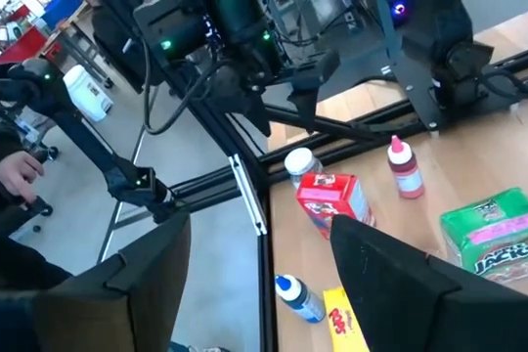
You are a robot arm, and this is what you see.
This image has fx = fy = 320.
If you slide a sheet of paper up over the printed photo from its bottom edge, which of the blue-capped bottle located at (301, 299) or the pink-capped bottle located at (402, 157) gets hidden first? The blue-capped bottle.
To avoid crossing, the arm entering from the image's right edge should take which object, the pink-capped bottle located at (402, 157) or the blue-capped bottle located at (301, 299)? The pink-capped bottle.
